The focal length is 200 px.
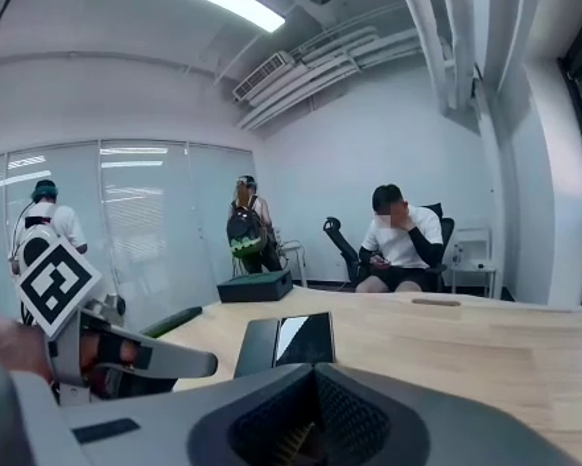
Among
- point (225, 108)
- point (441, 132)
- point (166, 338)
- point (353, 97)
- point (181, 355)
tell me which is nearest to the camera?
point (181, 355)

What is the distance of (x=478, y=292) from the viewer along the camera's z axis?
5.008ft

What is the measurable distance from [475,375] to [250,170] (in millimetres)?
3582

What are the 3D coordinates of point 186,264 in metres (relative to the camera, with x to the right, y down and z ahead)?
(-1.429, 0.395, 2.589)

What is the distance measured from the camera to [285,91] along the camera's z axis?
2.451 m

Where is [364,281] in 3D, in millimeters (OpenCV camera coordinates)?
(471, 306, 1189)

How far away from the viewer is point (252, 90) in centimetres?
247.5

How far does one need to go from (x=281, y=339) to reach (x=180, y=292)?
277.8 centimetres

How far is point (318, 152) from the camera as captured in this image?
109.56 inches

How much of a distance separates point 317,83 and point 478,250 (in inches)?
104.73

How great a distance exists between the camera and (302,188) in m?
3.028

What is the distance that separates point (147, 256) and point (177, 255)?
15.29 inches

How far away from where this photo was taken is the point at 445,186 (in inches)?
69.12

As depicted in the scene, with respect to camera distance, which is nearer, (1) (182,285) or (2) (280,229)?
(1) (182,285)

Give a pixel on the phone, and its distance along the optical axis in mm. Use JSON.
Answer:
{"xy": [285, 341], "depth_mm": 216}

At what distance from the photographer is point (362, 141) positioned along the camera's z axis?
2347 millimetres

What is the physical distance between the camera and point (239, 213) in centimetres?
183.3

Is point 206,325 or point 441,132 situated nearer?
point 206,325
